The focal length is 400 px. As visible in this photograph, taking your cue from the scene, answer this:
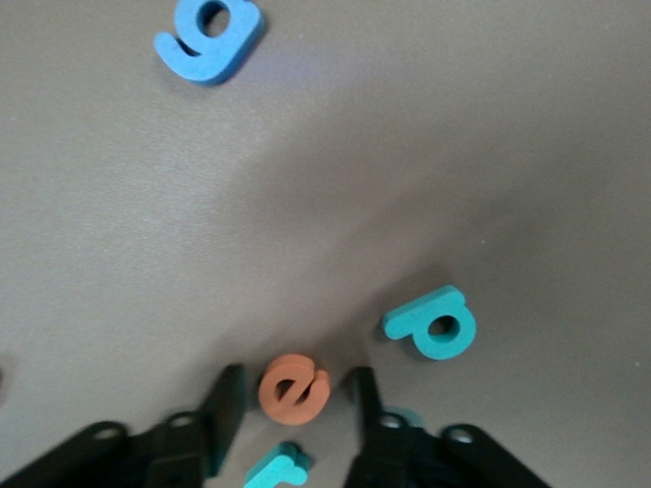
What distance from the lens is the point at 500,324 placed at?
0.15 meters

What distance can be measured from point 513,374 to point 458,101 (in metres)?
0.11

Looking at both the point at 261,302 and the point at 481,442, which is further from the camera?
the point at 261,302

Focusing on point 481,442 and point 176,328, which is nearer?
point 481,442

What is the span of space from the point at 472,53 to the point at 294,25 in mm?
63

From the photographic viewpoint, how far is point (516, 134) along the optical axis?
0.465ft

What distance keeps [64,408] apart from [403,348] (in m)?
0.14

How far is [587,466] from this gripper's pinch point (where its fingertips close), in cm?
12.5

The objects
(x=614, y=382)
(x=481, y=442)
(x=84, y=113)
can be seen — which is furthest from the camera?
(x=614, y=382)

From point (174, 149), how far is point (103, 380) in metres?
0.10

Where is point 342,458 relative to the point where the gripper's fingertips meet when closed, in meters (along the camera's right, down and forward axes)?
(0.017, 0.028, -0.002)

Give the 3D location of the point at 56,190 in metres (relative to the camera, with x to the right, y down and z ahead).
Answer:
(-0.099, -0.020, 0.141)

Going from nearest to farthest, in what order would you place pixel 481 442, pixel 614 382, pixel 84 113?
pixel 481 442, pixel 84 113, pixel 614 382

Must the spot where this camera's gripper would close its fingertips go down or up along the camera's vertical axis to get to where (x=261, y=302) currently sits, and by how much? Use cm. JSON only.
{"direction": "up", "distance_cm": 3.8}

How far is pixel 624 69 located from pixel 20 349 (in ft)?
0.81

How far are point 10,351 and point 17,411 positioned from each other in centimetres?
2.5

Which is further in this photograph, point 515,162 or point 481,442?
point 515,162

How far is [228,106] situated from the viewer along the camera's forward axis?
13.8 centimetres

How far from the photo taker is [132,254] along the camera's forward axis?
0.478 feet

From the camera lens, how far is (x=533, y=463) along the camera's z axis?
0.16m

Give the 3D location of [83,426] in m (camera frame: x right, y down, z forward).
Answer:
(-0.098, 0.073, 0.157)

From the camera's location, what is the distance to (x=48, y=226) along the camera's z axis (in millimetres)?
143

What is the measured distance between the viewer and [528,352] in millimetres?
156

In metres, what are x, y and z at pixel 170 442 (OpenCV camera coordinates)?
(-0.043, 0.054, 0.106)

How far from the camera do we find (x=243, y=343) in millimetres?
153

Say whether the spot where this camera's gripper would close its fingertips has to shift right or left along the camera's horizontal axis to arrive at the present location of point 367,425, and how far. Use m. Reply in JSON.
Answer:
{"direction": "right", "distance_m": 0.023}

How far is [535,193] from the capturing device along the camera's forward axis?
14.5cm
